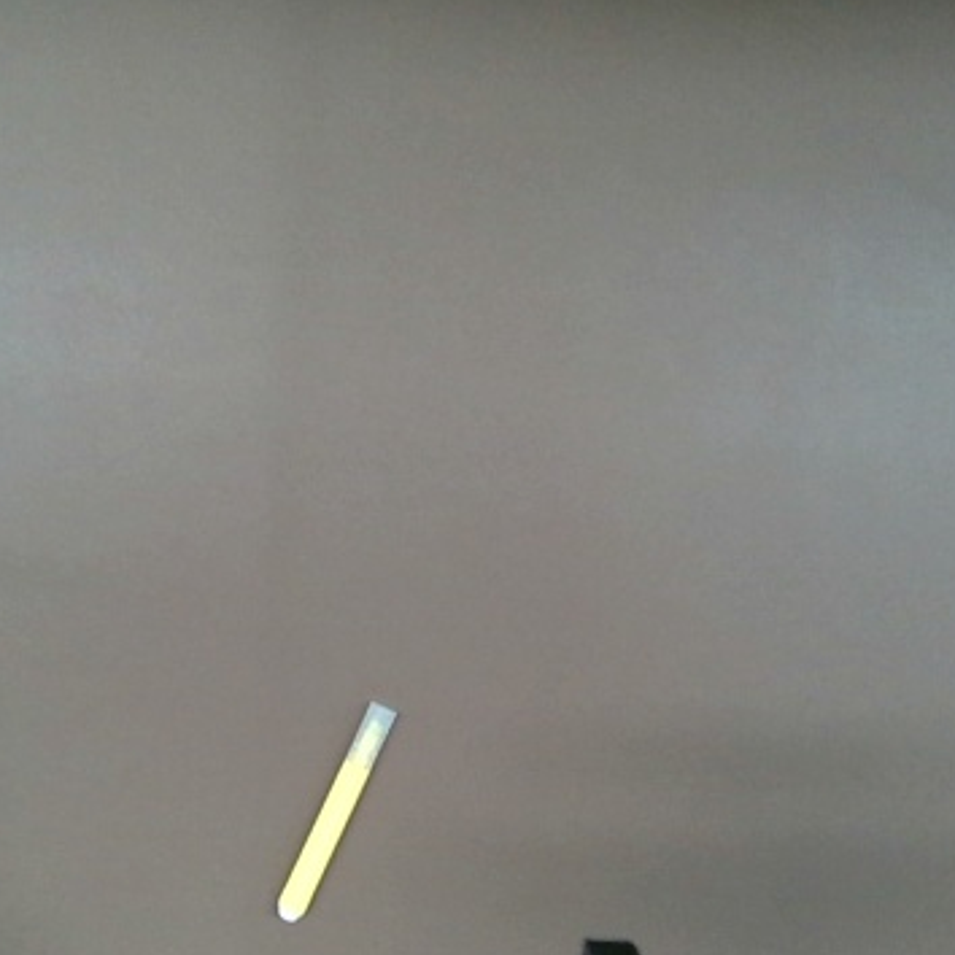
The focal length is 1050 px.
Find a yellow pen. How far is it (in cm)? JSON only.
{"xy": [338, 810], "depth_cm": 58.1}
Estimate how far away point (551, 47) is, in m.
0.543
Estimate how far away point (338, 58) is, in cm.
54.3
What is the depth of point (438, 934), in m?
0.591
